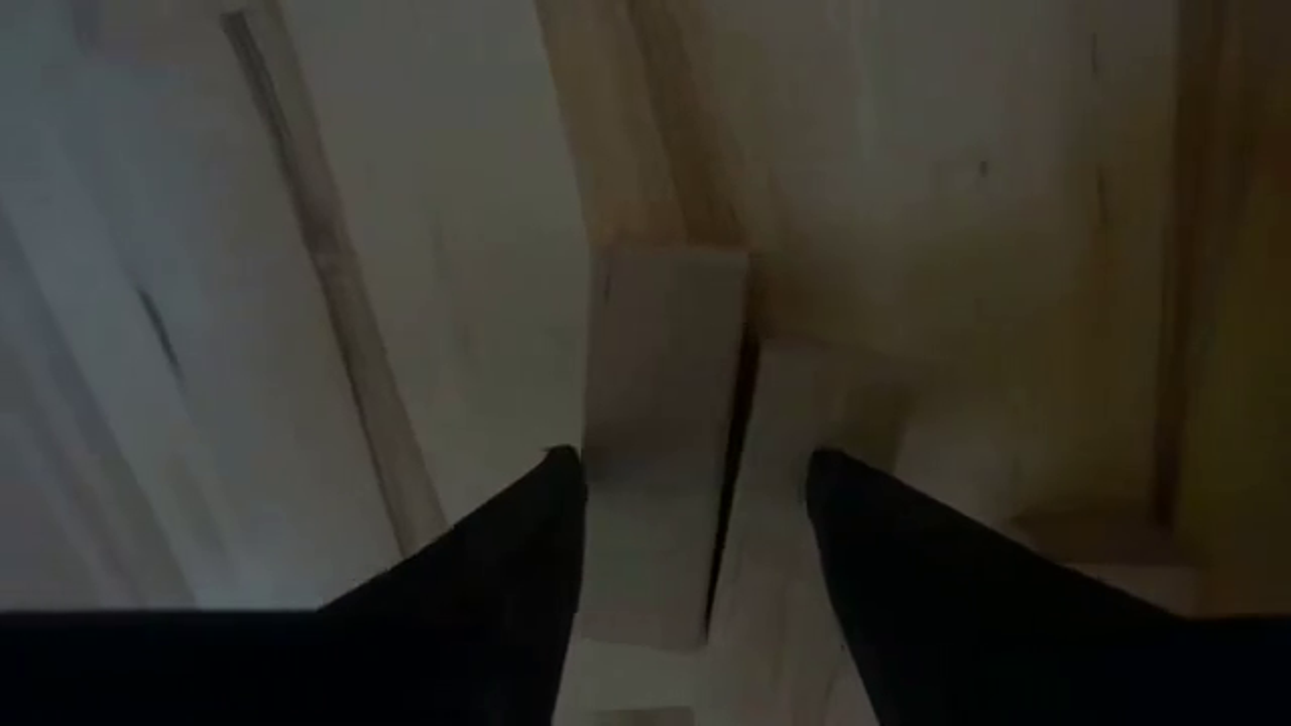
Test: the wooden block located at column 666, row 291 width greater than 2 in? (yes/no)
No

